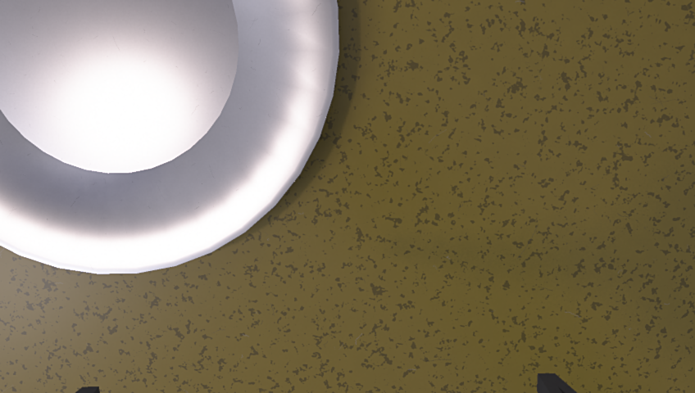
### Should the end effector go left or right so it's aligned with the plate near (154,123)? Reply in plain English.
The plate near (154,123) is positioned to the gripper's left.

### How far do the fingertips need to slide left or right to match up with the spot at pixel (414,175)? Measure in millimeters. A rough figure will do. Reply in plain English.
Measured left/right from the fingertips, the spot at pixel (414,175) sits 37 millimeters right.

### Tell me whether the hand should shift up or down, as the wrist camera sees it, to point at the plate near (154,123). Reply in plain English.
Seen from the hand camera, aiming at the plate near (154,123) calls for a shift up.

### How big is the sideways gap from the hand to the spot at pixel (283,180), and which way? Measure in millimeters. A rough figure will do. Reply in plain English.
The lateral offset of the spot at pixel (283,180) from the gripper fingertips is 22 millimeters left.

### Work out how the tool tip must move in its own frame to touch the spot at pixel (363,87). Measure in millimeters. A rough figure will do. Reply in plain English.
The move that takes the tool tip to the spot at pixel (363,87), in its own frame, is 13 millimeters right, 64 millimeters up and 136 millimeters forward.

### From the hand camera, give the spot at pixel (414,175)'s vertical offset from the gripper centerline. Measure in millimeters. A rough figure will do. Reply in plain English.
Relative to where the jaws point in the wrist view, the spot at pixel (414,175) is 25 millimeters up.

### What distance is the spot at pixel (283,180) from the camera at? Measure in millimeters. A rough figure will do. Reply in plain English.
The camera sees the spot at pixel (283,180) at a depth of 239 millimeters.

